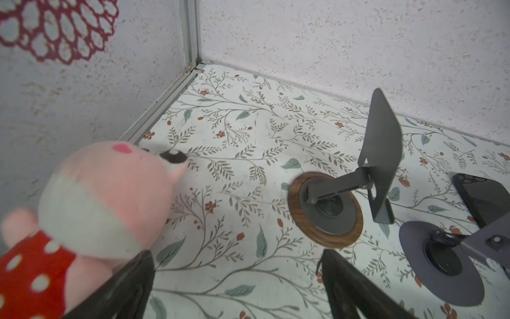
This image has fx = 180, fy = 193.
(1) i need the depth for the red dotted dress at (37, 271)
Use inches.
Solution: 4.3 inches
(2) To center the red dotted dress at (37, 271) on the gripper's axis, what sideways and vertical motion is required (inches)?
Solution: left by 4.8 inches; down by 0.8 inches
